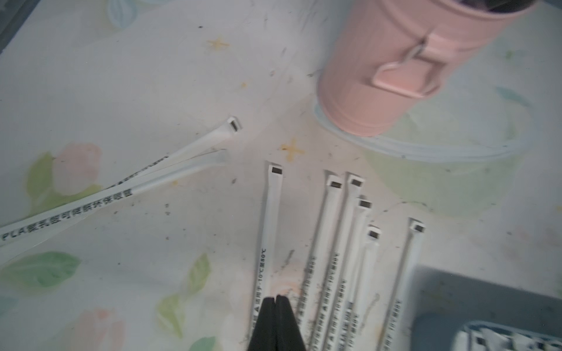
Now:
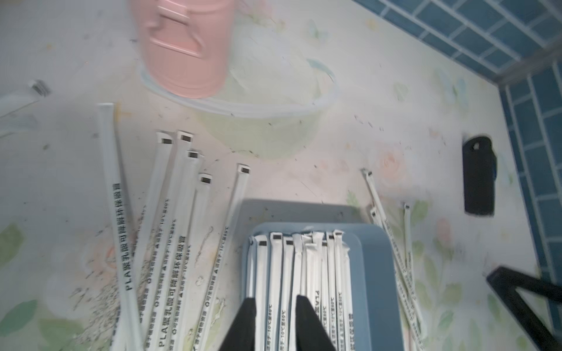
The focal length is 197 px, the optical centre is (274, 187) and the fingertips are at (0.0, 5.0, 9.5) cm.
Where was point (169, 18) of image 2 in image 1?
[423, 59]
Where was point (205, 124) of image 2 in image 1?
[374, 166]
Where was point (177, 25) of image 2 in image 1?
[420, 65]
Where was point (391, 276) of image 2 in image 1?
out of view
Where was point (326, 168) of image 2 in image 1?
[525, 238]
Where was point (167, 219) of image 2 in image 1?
[336, 277]
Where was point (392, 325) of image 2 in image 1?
out of view
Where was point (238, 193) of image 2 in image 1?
[411, 258]
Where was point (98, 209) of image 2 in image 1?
[270, 251]
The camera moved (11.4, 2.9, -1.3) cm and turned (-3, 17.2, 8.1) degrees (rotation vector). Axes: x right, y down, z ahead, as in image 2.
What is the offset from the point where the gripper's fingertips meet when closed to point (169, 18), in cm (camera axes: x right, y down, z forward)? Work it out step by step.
Match in image 1: (423, 59)
Lens distortion: small
Without the rotation = (423, 59) rotated by (3, -17.2, -8.1) degrees = (332, 50)
Parallax in x = 332 − 169 = 163 px
Pixels from centre = 332 − 274 = 58 px
Depth = (focal length × move right − pixels from centre × move ahead) ÷ parallax = (197 × 11.4 − 58 × (-1.3)) ÷ 163 = (2245.8 − (-75.4)) ÷ 163 = 2321.2 ÷ 163 = 14.2 cm
Right of the camera ≈ -7.5 cm
Down from the camera ≈ -11.4 cm
From the fingertips = (right, down, depth) − fingertips = (-7.5, -11.4, 14.2) − (0.0, 5.0, 9.5) = (-7.5, -16.4, 4.7) cm
Would the fingertips close on that exact spot? no
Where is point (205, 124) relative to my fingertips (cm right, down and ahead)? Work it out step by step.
Match in image 1: (374, 166)
Lens distortion: small
Without the rotation = (374, 166) rotated by (3, -17.2, -8.1) degrees = (304, 149)
Parallax in x = 304 − 205 = 99 px
Pixels from centre = 304 − 274 = 30 px
Depth = (focal length × move right − pixels from centre × move ahead) ÷ parallax = (197 × 11.4 − 30 × (-1.3)) ÷ 99 = (2245.8 − (-39)) ÷ 99 = 2284.8 ÷ 99 = 23.1 cm
Right of the camera ≈ -8.1 cm
Down from the camera ≈ -7.0 cm
From the fingertips = (right, down, depth) − fingertips = (-8.1, -7.0, 23.1) − (0.0, 5.0, 9.5) = (-8.1, -12.0, 13.6) cm
Would the fingertips close on that exact spot? no
